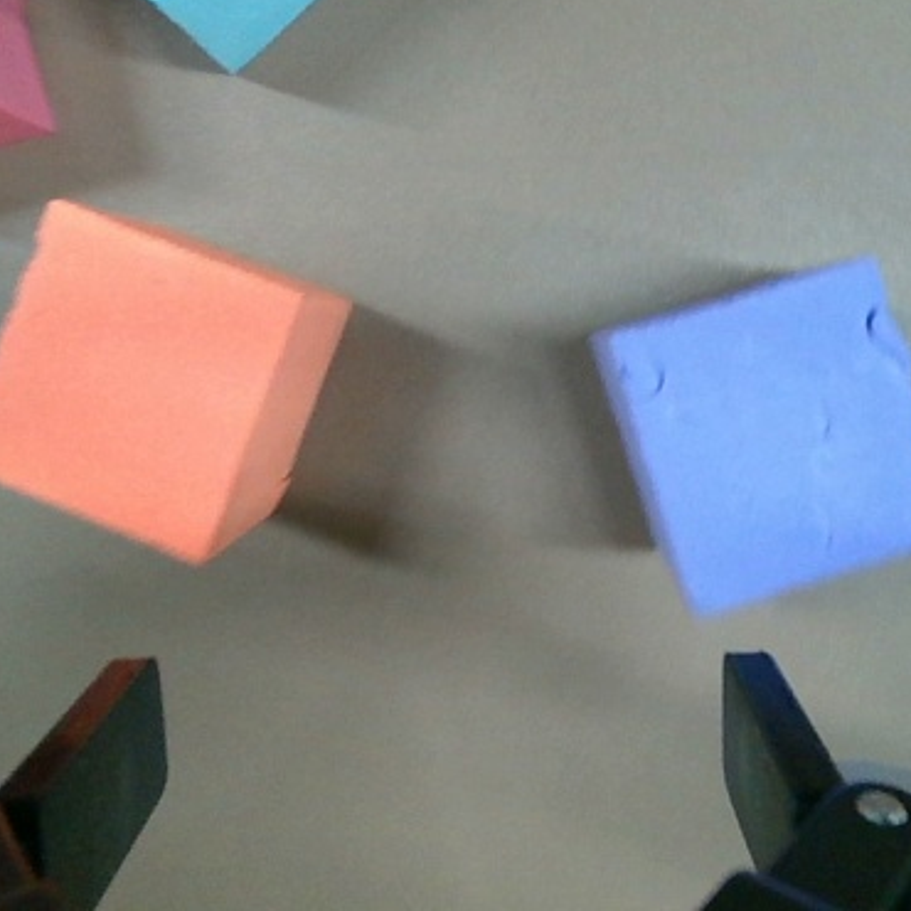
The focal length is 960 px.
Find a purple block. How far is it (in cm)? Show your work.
Location: (779, 429)
Edge pixels: (734, 294), (824, 580)
Apparent size = √((824 - 734)² + (580 - 294)²) = 300 px
Actual size ≈ 6.5 cm
Depth = focal length · actual size / apparent size = 960 · 6.5 / 300 = 20.8 cm
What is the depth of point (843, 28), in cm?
26.2
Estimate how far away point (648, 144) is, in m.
0.262
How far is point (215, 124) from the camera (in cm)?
26.4
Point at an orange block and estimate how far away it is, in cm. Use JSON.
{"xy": [153, 375], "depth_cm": 20.1}
